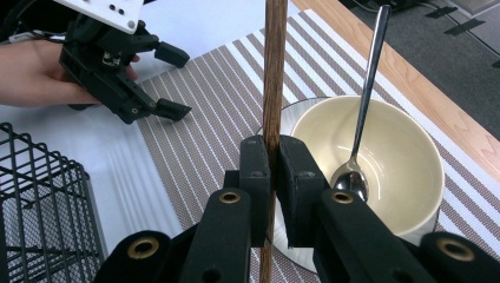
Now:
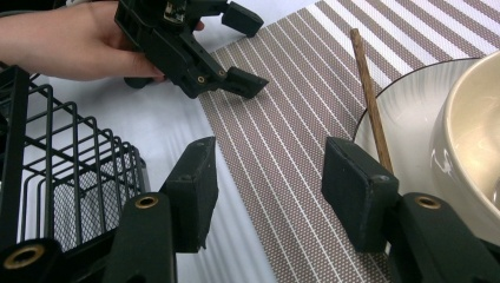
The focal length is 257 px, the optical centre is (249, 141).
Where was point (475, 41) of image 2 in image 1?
[340, 83]
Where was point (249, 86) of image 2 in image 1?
[175, 113]
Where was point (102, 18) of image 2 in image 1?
[46, 56]
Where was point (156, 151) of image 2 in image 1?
[99, 165]
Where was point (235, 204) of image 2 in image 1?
[164, 205]
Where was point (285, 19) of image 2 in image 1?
[209, 54]
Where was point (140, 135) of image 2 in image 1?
[84, 151]
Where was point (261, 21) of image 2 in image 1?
[187, 57]
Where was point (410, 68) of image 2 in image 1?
[296, 99]
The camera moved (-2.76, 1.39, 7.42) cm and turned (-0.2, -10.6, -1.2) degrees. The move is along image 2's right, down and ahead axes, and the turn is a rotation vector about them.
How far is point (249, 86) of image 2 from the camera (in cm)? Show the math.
Match in image 1: (175, 113)
Lens distortion: small
With the camera's turn undone = (175, 113) rotated by (0.2, 10.6, 1.2) degrees = (225, 112)
Parallax in y = 112 − 86 = 26 px
Pixels from centre = 112 − 141 = -29 px
Depth = (focal length × move down − pixels from centre × move ahead) / parallax = (257 × 1.39 − (-29) × 7.42) / 26 = (357.23 − (-215.18)) / 26 = 572.41 / 26 = 22.0 cm
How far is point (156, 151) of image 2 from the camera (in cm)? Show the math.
Match in image 1: (99, 165)
Lens distortion: small
With the camera's turn undone = (99, 165) rotated by (0.2, 10.6, 1.2) degrees = (157, 160)
Parallax in y = 160 − 151 = 9 px, too small to triangulate
Estimated depth ≈ 24.3 cm
